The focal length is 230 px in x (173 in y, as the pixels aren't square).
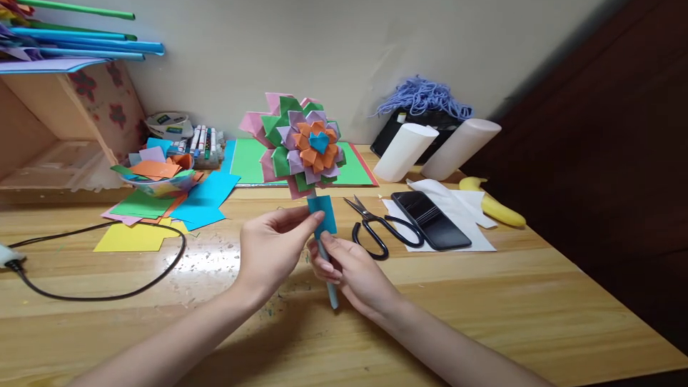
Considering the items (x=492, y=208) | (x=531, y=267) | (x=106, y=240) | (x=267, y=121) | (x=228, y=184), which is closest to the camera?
(x=267, y=121)

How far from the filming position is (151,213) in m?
0.310

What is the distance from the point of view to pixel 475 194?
535mm

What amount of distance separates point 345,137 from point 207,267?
0.511m

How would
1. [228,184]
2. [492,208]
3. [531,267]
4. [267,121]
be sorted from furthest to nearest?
[492,208] → [531,267] → [228,184] → [267,121]

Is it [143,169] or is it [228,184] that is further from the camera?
[228,184]

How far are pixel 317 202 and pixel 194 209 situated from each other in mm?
240

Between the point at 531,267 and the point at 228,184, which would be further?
the point at 531,267

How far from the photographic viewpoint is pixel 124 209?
301 millimetres

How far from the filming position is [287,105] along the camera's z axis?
19.1 cm

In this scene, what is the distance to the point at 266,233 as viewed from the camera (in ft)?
0.661

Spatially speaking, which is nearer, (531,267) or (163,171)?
(163,171)

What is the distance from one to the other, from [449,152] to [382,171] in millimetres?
138

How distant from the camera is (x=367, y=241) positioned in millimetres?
389

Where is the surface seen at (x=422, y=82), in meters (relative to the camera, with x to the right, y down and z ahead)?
(0.150, -0.292, 0.484)

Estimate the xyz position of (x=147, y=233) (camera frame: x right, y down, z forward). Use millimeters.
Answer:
(-298, 83, 290)

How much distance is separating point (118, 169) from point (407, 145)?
1.637ft

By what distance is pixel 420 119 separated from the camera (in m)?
0.503

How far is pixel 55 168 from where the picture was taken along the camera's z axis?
0.314 metres

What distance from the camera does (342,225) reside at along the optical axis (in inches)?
15.92

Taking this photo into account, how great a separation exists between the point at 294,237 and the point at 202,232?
0.209 metres

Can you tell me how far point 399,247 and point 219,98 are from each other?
20.03 inches

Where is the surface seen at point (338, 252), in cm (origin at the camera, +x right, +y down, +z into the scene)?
(-0.8, 8.4, 25.1)
